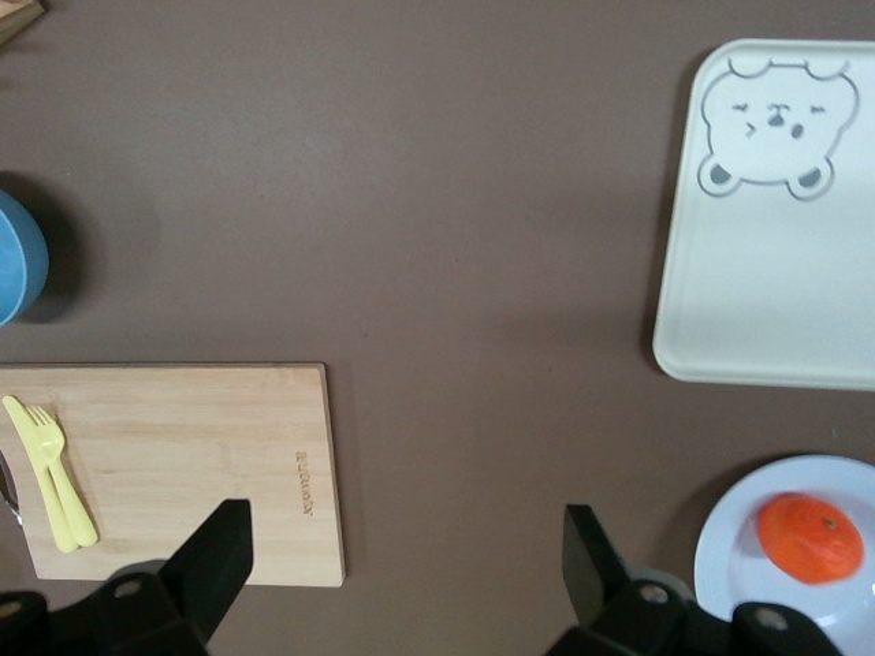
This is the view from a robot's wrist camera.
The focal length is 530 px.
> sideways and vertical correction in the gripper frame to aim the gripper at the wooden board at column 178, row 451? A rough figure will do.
Move 24cm to the left and 8cm down.
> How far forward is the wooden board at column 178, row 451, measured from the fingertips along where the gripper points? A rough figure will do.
33cm.
